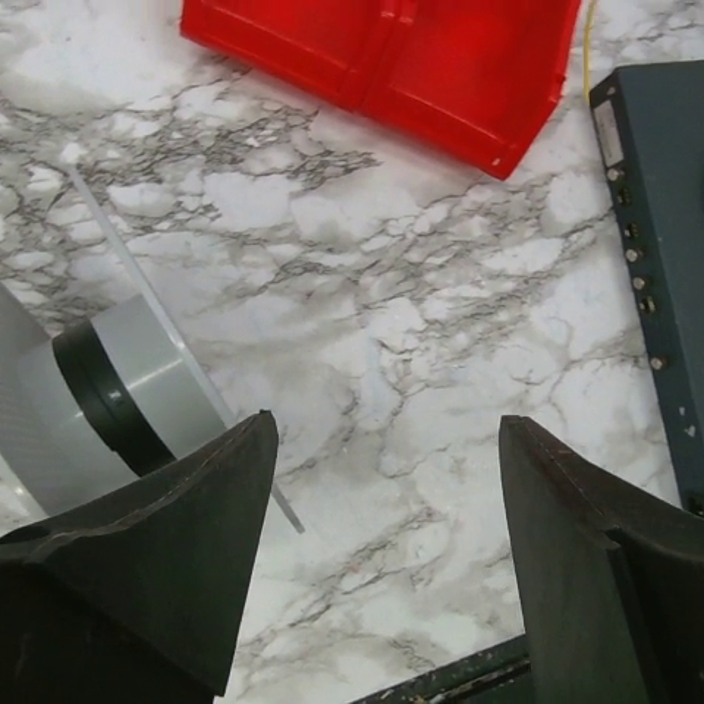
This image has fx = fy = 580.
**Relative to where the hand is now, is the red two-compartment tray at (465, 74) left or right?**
Should be right.

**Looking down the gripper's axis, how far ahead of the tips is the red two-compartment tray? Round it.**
Looks like 38 centimetres.

